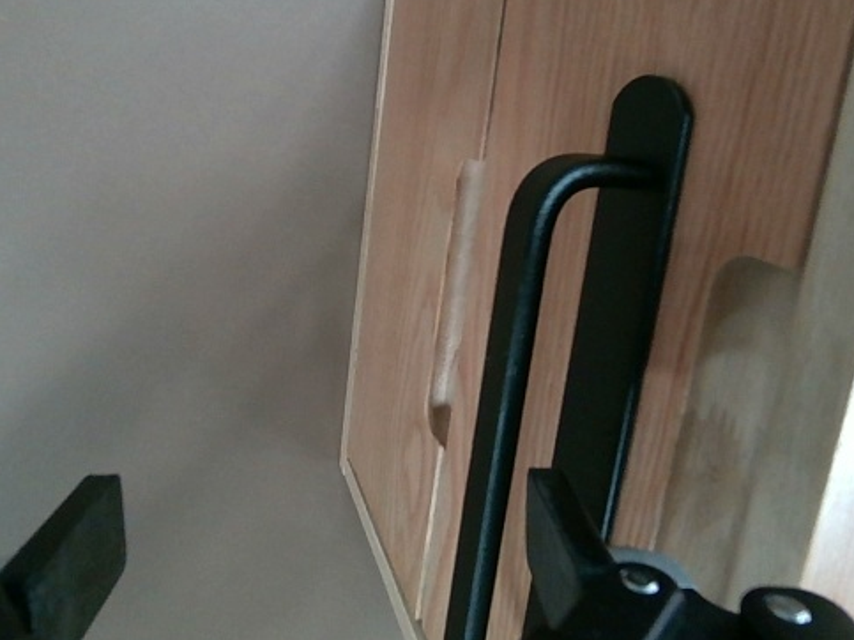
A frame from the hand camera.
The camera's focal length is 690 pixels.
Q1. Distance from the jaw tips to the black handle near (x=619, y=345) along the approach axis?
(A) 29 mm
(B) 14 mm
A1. (B) 14 mm

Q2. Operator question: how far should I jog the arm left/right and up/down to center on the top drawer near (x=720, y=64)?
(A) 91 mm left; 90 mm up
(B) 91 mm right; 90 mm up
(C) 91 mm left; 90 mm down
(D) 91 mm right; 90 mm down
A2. (B) 91 mm right; 90 mm up

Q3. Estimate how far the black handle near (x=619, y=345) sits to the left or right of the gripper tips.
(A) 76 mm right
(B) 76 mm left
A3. (A) 76 mm right

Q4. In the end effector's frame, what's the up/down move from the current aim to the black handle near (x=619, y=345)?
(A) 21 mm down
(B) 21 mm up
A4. (B) 21 mm up

